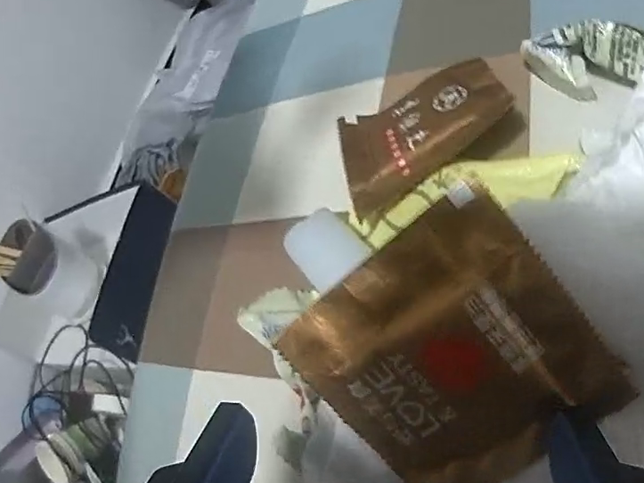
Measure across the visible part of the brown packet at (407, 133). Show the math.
Physical size ≈ 6.3 cm
Endpoints: (346, 178), (493, 72)
Size in pixels = sqrt((493 - 346)^2 + (178 - 72)^2) = 181 px
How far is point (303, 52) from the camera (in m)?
0.254
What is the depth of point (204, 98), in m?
0.868
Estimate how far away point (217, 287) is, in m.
0.213
